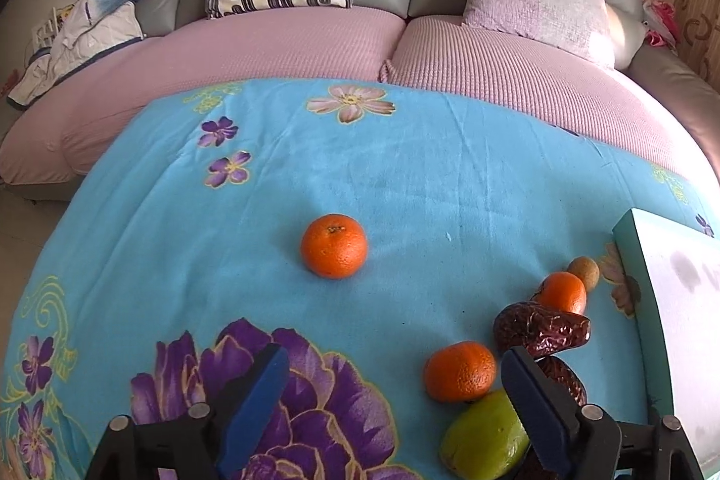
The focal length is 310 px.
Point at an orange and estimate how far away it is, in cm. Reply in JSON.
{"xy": [335, 241], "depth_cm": 16.9}
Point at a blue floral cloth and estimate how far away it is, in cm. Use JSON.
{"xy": [169, 271], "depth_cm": 16.9}
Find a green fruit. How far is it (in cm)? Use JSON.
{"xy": [487, 440], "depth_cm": 11.4}
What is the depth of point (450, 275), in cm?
19.3
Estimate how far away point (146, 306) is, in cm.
15.3
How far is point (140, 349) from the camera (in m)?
0.138
